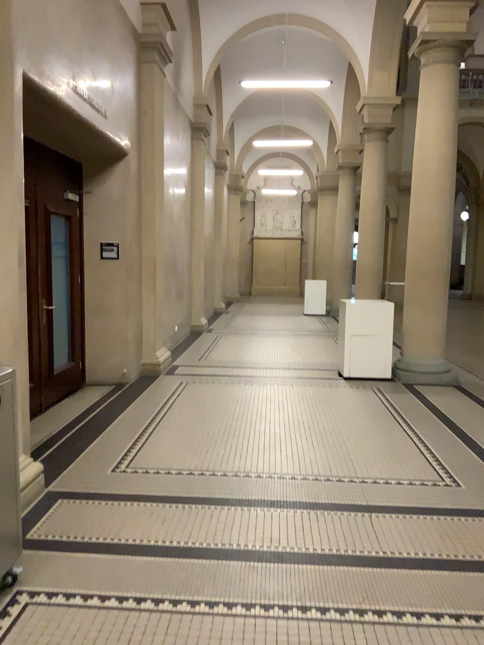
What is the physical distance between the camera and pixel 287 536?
2.94 m

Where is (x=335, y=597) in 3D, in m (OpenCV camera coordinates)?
(0.41, 1.23, 2.39)

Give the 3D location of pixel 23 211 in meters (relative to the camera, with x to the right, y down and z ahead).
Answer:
(-1.34, -0.66, 3.25)

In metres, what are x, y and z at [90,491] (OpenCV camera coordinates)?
(-0.97, 1.09, 3.42)

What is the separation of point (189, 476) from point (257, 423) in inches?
52.0

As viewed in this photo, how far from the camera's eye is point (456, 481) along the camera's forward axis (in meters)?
3.71

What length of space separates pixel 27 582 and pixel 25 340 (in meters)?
1.48

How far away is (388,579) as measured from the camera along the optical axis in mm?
2443

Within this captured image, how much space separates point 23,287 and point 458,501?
3.09 m

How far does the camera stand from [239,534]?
2.94m

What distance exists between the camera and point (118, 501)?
3291mm

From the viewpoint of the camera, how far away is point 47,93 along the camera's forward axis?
403 cm

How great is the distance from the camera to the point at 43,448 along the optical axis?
166 inches

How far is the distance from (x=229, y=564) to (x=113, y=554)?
0.58 metres

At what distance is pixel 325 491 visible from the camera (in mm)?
3482

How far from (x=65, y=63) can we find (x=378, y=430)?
13.2 ft

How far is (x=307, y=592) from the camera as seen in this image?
7.92ft
